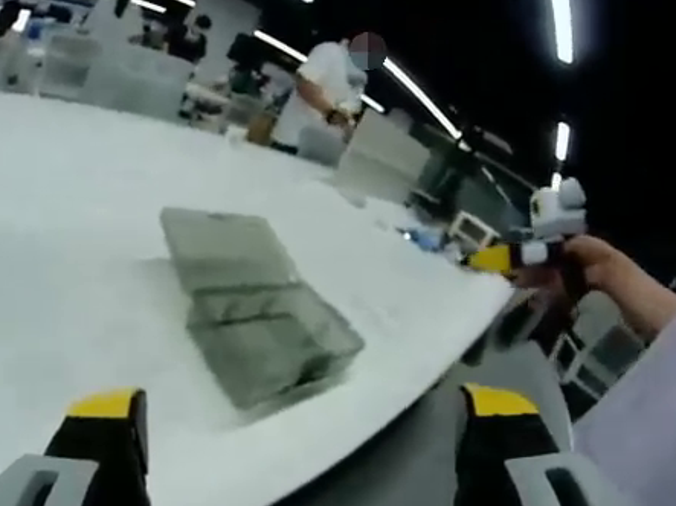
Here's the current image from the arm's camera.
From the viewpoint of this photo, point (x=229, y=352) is 27.2 centimeters away.
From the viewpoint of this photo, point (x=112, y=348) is 22.3 centimeters away.
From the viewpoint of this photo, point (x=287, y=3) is 431.8 centimeters away.
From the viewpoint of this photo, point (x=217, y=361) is 28.2 centimeters away.
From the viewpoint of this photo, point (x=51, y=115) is 55.6 centimeters away.
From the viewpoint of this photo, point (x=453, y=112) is 508.5 centimeters away.
